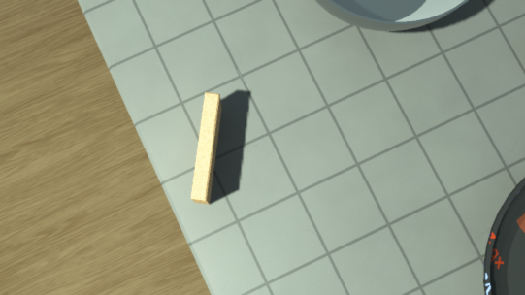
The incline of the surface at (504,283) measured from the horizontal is 22 degrees.
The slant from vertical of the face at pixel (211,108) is 89 degrees.
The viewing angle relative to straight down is 11 degrees.
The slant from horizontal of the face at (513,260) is 1 degree.
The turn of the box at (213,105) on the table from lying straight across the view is 84 degrees.
